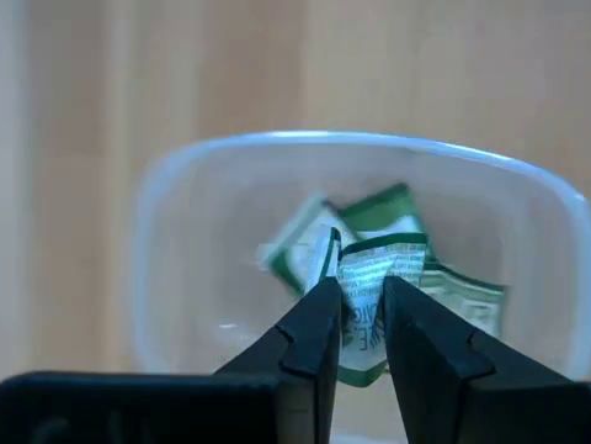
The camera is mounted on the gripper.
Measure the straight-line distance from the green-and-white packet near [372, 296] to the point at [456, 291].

I'd say 2.0 in.

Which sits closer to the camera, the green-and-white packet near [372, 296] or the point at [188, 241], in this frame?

That's the green-and-white packet near [372, 296].

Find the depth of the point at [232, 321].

Approximately 7.2 in.

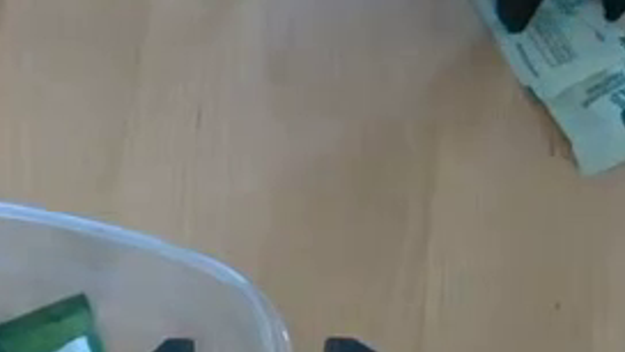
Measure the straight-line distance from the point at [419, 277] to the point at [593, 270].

I'd say 2.0 in.

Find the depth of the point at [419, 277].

Approximately 8.7 in.

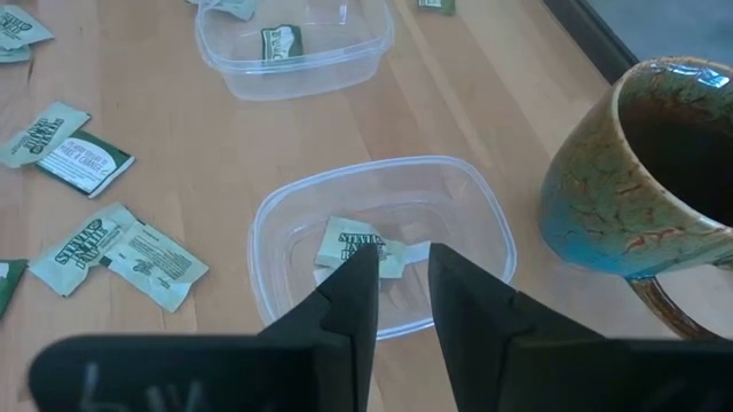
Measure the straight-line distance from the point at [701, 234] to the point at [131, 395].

I'd say 8.1 in.

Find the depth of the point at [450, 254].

Approximately 3.8 in.

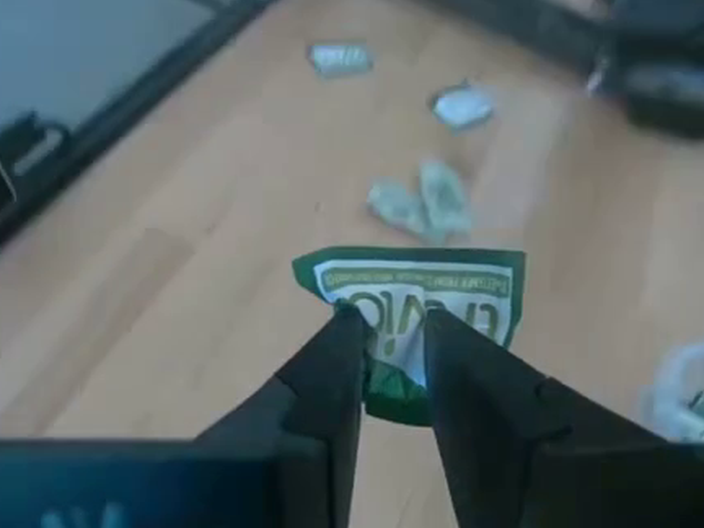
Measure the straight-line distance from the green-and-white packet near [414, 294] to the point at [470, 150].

I'd say 13.6 in.

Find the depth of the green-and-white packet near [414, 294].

Approximately 4.2 in.

